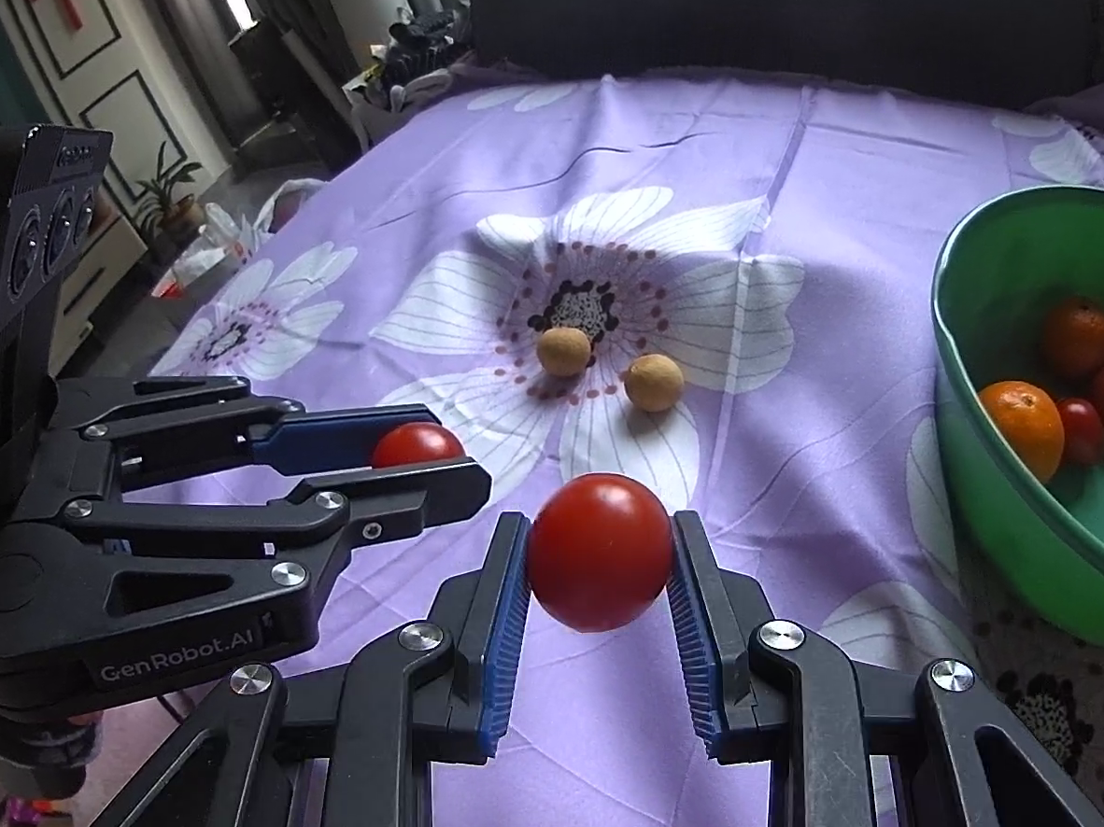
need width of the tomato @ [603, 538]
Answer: 2.8 centimeters.
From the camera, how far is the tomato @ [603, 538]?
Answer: 10.3 centimeters.
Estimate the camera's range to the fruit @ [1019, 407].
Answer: 17.0 centimeters.
